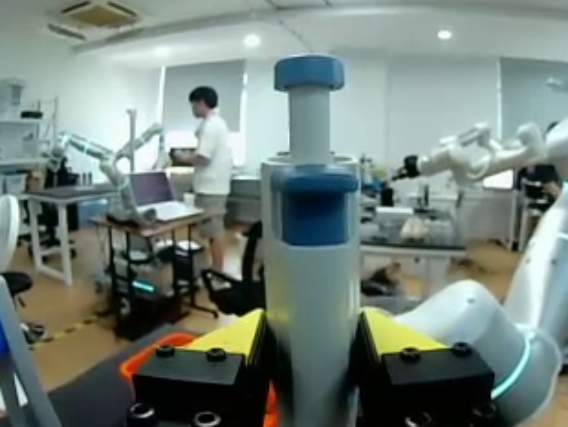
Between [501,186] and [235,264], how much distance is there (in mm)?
3270

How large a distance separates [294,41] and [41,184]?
3551 millimetres

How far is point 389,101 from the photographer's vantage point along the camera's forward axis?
4.766 metres

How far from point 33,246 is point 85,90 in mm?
2684

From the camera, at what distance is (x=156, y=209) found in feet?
6.972

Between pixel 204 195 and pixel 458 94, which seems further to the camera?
pixel 458 94

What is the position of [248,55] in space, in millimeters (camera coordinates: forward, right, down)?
(5103, -521, -2182)

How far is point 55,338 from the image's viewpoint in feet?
6.643

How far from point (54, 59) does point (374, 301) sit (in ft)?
15.732

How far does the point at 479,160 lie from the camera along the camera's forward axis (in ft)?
5.114

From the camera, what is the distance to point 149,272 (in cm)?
259.9

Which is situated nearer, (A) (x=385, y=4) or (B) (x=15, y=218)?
(B) (x=15, y=218)

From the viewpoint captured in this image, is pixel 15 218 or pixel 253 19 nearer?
pixel 15 218

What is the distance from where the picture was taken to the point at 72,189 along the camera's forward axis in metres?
3.143

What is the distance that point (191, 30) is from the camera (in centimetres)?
395.2

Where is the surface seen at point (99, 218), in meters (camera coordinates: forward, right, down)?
(2.033, -1.041, 0.053)

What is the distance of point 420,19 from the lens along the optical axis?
335.2cm
